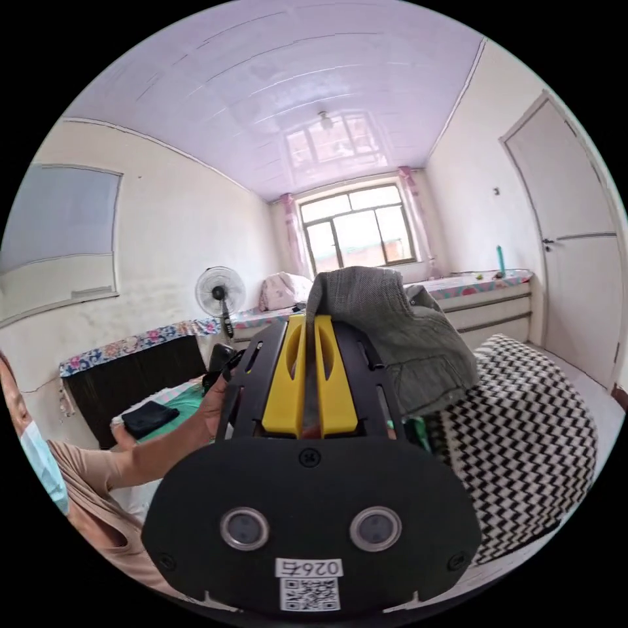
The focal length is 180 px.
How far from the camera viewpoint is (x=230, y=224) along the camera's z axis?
8.916 feet

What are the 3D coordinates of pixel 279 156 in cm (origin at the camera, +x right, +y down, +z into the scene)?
(-65.1, -283.7, 244.8)

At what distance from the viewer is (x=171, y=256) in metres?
1.681

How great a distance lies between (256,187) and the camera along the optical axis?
3.234 metres

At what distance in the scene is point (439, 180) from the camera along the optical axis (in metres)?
2.547

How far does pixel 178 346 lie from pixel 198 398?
2.281 ft

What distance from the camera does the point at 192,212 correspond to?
1.965 meters

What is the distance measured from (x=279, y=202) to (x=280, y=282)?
2.300 meters

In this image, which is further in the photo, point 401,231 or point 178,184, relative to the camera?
point 401,231

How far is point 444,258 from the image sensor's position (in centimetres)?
324.1

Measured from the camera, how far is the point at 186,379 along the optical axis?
61.44 inches

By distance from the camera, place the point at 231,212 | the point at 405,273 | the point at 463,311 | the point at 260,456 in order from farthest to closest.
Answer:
the point at 405,273 > the point at 231,212 > the point at 463,311 > the point at 260,456

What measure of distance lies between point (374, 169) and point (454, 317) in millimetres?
3615

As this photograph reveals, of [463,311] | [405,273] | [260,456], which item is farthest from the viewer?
[405,273]

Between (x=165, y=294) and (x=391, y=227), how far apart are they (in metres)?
4.312

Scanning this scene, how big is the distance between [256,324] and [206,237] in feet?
4.899

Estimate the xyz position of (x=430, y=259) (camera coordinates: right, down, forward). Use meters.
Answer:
(2.382, -1.236, 3.326)

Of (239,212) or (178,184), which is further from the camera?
(239,212)

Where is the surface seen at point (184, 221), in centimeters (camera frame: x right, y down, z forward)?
(-173.0, -126.0, 183.8)

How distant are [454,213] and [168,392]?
484.2 centimetres

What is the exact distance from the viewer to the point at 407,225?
3.552m

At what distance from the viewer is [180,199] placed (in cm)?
173.9

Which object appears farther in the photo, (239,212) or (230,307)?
(239,212)
